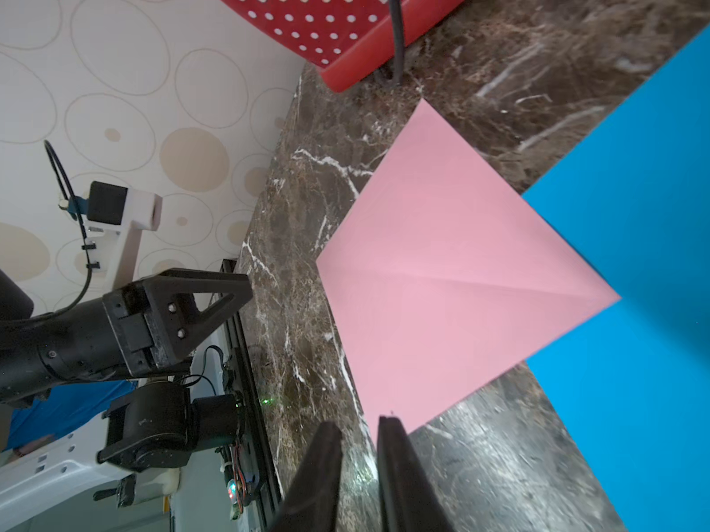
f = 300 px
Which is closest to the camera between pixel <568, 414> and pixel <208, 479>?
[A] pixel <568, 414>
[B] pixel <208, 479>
[A]
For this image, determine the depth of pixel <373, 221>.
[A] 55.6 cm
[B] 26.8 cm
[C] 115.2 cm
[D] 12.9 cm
[B]
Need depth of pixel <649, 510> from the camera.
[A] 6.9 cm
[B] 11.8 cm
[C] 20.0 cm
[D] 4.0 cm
[B]
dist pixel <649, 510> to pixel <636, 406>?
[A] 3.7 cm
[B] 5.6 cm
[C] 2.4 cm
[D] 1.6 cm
[A]
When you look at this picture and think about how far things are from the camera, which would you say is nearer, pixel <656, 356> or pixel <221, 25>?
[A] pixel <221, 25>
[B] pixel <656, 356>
[B]
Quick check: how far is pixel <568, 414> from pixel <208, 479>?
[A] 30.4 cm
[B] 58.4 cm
[B]
